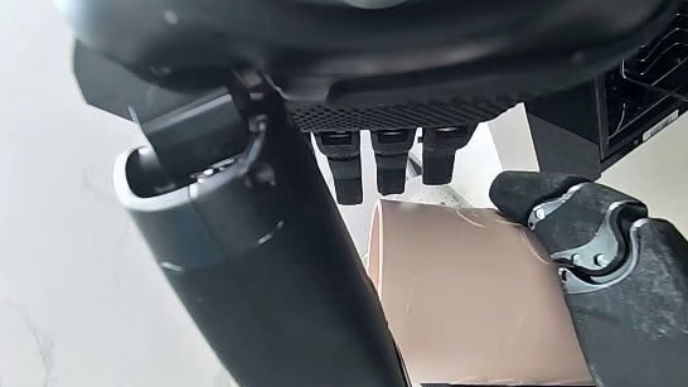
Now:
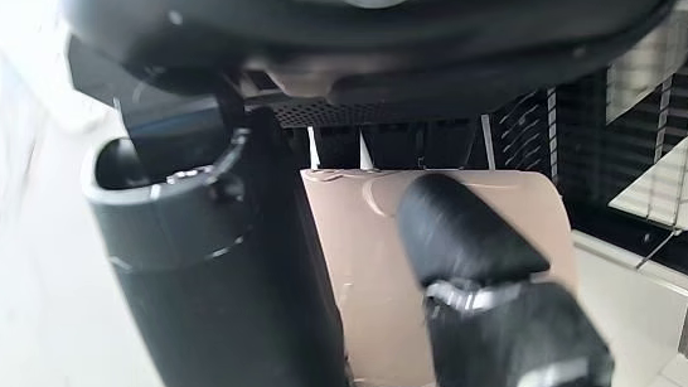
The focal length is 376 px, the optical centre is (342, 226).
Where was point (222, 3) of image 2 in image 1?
on the gripper
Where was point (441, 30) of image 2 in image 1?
on the gripper
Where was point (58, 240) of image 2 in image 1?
hidden
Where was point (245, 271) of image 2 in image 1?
on the gripper
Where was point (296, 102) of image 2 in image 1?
on the gripper
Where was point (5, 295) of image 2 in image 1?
hidden
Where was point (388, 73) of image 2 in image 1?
on the gripper
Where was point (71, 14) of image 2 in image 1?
on the gripper
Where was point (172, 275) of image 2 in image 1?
on the gripper
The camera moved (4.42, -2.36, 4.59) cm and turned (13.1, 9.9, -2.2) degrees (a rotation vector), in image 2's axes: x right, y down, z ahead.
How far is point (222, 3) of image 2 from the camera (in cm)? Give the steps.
Same point in image 1: it moves with the camera, so can't triangulate
Estimated depth ≈ 4.4 cm
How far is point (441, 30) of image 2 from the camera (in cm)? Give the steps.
Same point in image 1: it moves with the camera, so can't triangulate
Estimated depth ≈ 4.8 cm
